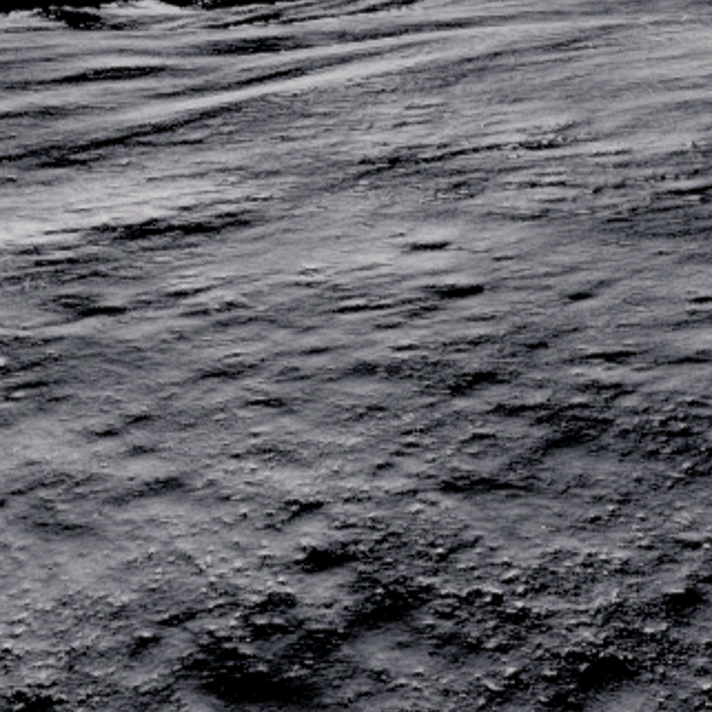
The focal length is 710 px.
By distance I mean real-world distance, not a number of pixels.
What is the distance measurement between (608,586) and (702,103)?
23713 mm

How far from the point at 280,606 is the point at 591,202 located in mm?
14433

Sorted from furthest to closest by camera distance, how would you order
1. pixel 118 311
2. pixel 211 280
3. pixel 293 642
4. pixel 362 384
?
pixel 211 280
pixel 118 311
pixel 362 384
pixel 293 642

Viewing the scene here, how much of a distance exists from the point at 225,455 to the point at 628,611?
19.6ft

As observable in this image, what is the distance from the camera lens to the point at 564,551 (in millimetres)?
8314

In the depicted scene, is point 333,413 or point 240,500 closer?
point 240,500

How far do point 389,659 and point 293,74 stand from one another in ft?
178

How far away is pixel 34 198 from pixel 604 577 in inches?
1144

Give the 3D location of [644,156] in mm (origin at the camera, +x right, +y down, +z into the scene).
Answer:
(7971, -5402, 21738)

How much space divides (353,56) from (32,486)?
54.0 meters

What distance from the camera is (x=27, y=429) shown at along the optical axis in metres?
12.0

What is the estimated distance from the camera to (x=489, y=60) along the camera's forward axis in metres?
43.2

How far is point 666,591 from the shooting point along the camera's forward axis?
766 centimetres

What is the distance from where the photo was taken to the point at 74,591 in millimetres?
8251

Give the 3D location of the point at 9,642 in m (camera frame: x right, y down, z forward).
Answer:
(-4.02, 3.32, 7.55)

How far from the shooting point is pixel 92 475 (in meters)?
10.5

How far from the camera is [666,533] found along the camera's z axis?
333 inches

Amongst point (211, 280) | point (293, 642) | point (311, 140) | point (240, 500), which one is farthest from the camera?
point (311, 140)

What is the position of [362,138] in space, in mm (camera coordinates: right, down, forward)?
(126, -8547, 30314)

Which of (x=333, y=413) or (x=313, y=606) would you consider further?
(x=333, y=413)

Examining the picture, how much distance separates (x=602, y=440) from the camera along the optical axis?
10161mm

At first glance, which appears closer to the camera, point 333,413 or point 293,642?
point 293,642

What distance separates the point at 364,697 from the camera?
264 inches
